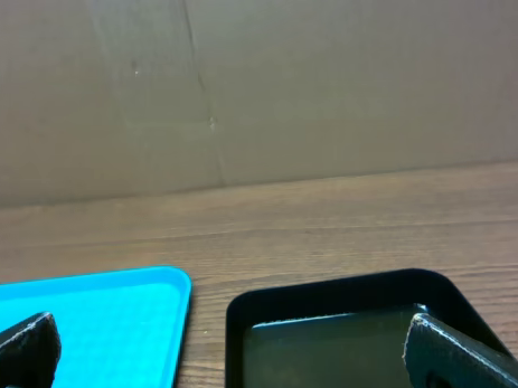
**How much should the end effector move right or left, up or down, and forward or back to get to the black glossy tray near 317,333? Use centimetres.**
7.5 centimeters to the right, 16.7 centimeters down, 16.9 centimeters forward

**what is distance of the blue tray near 118,309 to the camera
Use centimetres.**
Roughly 39.8 centimeters

**Need the left-right offset of the blue tray near 118,309 wrt the fingertips. Use centimetres.**
12.6 centimeters to the left

